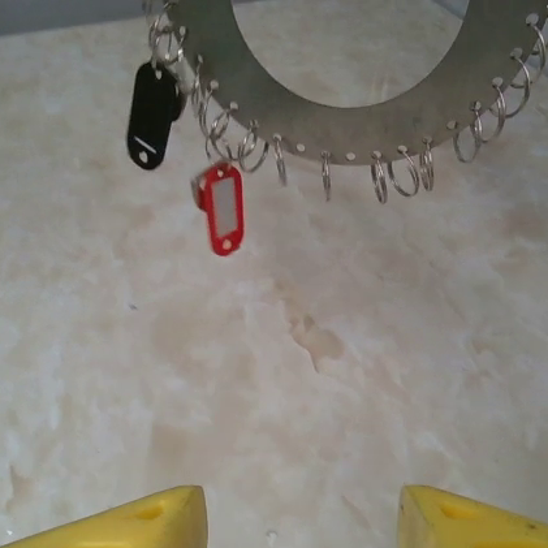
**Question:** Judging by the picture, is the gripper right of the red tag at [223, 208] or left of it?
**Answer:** Right.

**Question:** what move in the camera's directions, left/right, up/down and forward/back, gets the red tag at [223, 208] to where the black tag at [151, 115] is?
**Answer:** Left by 0.028 m, up by 0.036 m and back by 0.025 m.

